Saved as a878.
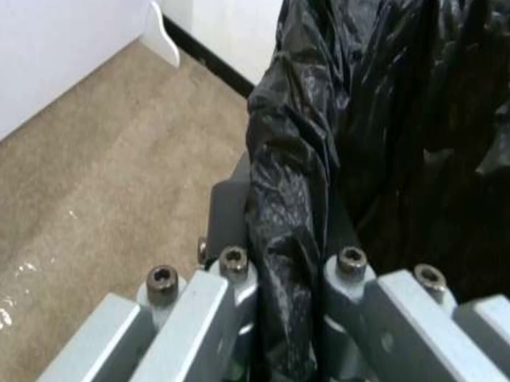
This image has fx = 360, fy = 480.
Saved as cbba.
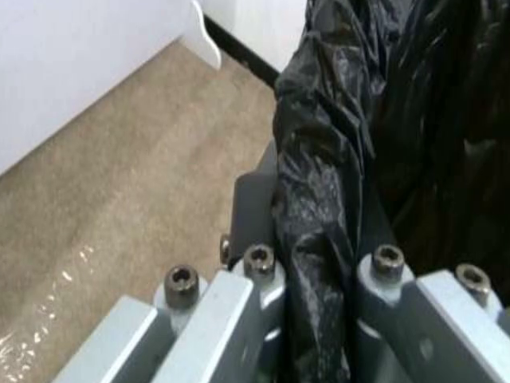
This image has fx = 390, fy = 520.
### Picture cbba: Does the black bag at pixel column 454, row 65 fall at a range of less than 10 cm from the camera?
no

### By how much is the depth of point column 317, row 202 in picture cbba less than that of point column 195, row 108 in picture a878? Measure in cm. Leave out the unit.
93.8

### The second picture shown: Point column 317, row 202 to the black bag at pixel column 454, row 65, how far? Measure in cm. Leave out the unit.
11.9

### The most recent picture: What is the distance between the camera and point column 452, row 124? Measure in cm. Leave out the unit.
18.8

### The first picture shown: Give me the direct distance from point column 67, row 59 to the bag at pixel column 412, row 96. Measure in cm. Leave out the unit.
73.9

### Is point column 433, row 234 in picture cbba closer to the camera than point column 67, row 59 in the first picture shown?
yes

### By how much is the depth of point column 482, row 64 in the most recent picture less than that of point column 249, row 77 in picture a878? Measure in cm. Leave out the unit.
103.1

